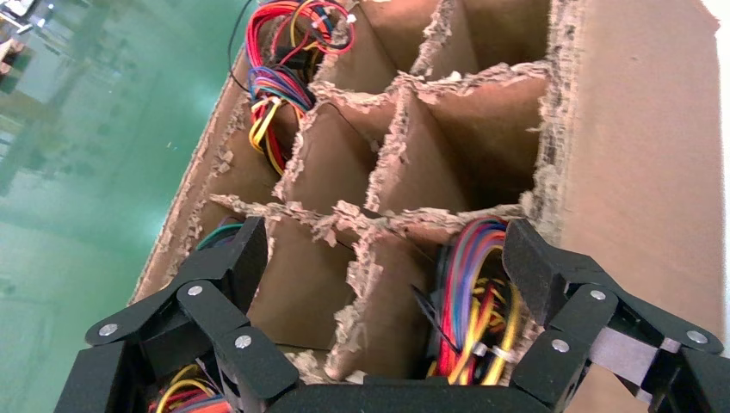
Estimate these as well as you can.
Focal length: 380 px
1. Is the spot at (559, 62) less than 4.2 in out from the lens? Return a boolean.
false
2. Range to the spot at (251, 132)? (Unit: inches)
about 11.7 in
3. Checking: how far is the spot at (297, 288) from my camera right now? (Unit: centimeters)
about 27.0 cm
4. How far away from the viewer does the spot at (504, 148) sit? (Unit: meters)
about 0.262 m
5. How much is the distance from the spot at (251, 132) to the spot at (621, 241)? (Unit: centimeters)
about 25.4 cm
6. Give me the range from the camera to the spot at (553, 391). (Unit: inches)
about 2.9 in
